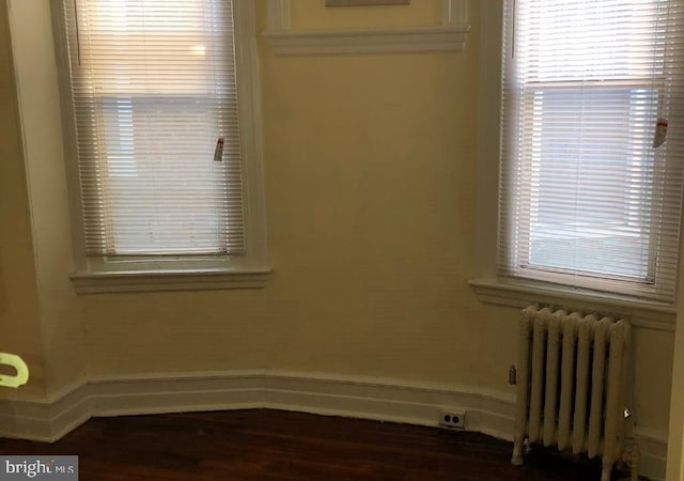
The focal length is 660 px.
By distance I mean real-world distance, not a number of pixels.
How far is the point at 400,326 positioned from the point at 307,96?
3.74 ft

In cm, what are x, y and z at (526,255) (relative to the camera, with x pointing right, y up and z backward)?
(79, -7, -283)

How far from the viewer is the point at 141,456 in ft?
9.32

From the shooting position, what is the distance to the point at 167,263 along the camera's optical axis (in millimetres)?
3162

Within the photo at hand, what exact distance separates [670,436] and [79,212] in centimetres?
259

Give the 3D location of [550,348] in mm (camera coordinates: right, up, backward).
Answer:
(834, -433, -2639)

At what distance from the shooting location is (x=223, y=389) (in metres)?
3.26

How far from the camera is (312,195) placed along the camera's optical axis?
3053 millimetres

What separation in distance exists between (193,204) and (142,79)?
0.61 meters

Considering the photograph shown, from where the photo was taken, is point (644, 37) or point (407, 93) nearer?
point (644, 37)

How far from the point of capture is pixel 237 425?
310 centimetres

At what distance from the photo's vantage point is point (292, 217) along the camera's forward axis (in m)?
3.09

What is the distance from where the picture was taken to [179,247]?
3145 millimetres

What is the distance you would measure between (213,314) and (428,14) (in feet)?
5.57

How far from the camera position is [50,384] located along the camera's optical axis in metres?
3.01

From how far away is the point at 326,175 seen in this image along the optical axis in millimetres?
3020

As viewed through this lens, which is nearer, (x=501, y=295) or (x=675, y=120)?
(x=675, y=120)

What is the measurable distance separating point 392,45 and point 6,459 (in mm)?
2393

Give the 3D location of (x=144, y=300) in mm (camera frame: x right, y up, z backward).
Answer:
(-949, -290, -3180)

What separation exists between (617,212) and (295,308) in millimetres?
1496

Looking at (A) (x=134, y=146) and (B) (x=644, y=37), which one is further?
(A) (x=134, y=146)
